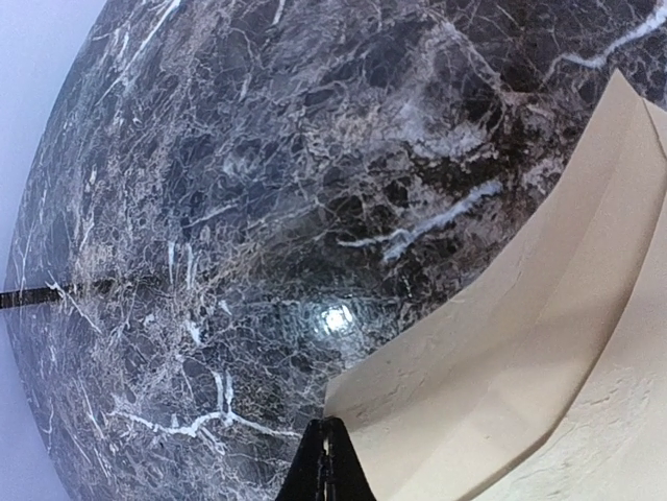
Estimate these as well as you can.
Tell me how much more distant the spot at (296, 212) is than the spot at (484, 265). Measure in mm. A rough figure will do. 35 mm
What depth does the camera see the envelope at (521, 365) at (mm)? A rough figure will do. 92 mm
depth from camera for the spot at (321, 245)
Measure in mm. A rough figure will do. 135 mm
